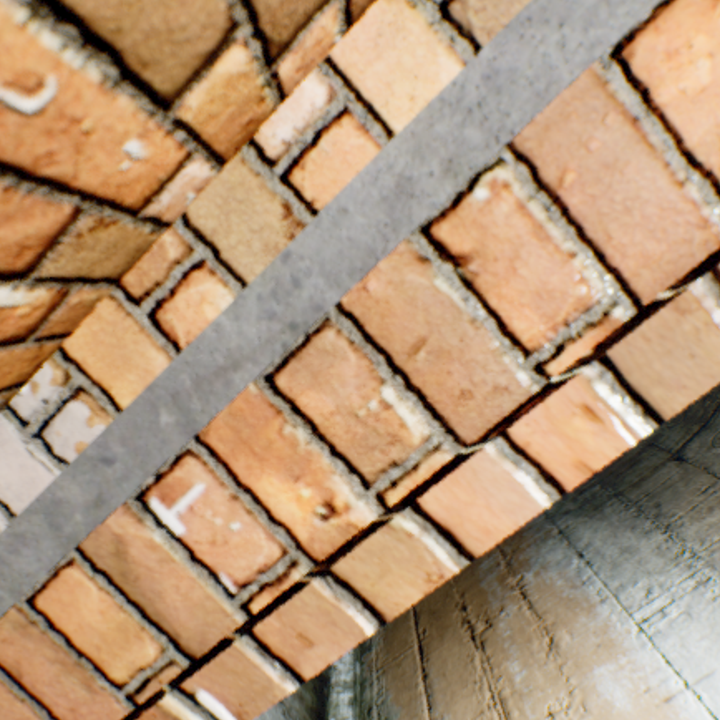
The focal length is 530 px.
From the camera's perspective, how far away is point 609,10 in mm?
446

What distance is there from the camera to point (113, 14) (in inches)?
9.4

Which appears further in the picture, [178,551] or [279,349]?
[178,551]

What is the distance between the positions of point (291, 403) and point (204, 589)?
23 centimetres

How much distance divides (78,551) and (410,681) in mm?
2638

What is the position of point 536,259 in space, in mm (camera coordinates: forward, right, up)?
(509, 154, 85)

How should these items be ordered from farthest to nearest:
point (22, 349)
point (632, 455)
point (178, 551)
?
point (632, 455), point (178, 551), point (22, 349)

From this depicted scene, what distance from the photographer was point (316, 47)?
0.44 metres

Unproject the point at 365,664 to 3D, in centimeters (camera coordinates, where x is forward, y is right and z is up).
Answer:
(304, 3, -185)

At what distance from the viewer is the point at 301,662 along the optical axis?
524 mm

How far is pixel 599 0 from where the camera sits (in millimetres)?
445

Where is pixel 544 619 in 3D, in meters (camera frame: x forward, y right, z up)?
(2.41, 0.84, -1.20)

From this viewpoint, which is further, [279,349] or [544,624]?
[544,624]

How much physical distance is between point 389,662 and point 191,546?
2846 mm

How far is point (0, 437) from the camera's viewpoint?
1.66ft

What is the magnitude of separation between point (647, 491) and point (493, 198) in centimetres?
267

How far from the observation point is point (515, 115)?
453mm

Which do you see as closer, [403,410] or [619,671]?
[403,410]

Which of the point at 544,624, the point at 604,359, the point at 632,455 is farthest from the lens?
the point at 632,455

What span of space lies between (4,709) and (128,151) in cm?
67

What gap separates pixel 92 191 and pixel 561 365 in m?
0.42

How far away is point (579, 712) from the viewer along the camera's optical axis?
1.90 meters

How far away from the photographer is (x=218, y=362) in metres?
0.47
